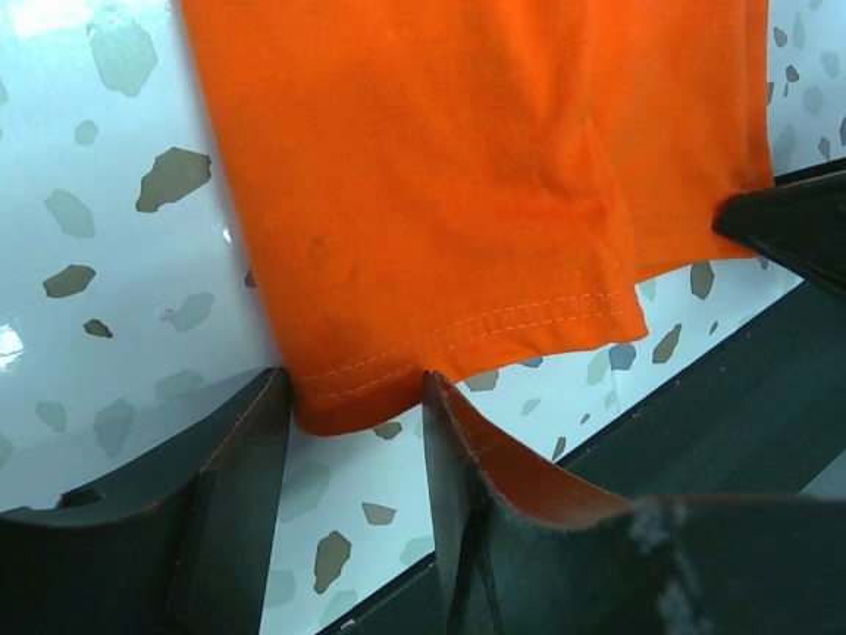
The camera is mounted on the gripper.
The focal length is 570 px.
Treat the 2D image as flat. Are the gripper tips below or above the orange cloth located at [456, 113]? The gripper tips appear below the orange cloth located at [456, 113] in the 2D image.
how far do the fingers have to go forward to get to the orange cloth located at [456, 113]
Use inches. Still 2.2 in.
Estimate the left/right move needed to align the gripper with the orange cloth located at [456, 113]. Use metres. For the orange cloth located at [456, 113]: 0.027 m to the right.
